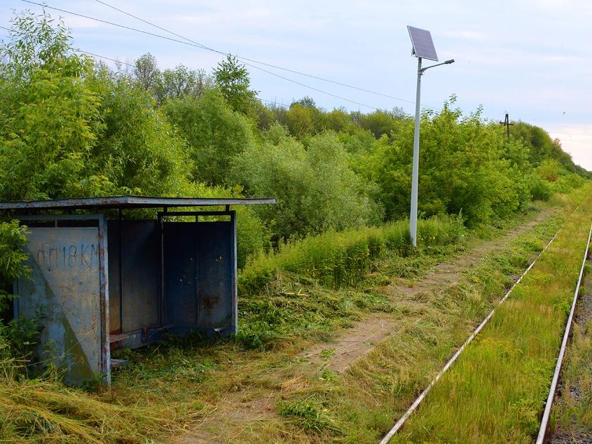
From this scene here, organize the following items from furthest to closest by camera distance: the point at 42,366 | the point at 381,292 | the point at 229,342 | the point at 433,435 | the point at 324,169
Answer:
the point at 324,169
the point at 381,292
the point at 229,342
the point at 42,366
the point at 433,435

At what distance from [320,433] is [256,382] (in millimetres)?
1881

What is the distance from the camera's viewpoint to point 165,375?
8.77m

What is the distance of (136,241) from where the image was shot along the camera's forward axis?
34.3 feet

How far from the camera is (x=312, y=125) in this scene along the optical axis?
74.6m

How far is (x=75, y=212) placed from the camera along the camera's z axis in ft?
31.1

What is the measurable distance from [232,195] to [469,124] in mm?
13178

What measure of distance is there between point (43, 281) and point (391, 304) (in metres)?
7.65

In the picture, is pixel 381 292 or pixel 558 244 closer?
pixel 381 292

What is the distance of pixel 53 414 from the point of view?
6379 mm

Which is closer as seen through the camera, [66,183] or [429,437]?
[429,437]

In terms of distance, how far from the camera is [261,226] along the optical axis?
17.9 m

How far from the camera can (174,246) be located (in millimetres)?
10962

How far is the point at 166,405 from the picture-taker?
24.4ft

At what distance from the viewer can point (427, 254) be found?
2074 centimetres

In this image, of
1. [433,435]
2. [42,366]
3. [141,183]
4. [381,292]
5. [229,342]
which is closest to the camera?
[433,435]

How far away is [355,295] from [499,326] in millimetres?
3796

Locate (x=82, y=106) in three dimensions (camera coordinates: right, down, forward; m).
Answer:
(-3.34, -1.82, 9.74)

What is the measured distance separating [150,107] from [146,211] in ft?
9.82

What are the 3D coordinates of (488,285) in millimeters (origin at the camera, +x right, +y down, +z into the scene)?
(4873, 1607, 14912)

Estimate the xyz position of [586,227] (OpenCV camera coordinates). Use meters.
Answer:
(15.41, 0.30, 30.71)

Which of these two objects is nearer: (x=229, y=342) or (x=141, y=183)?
(x=229, y=342)

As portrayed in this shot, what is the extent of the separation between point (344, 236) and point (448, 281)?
3210 millimetres
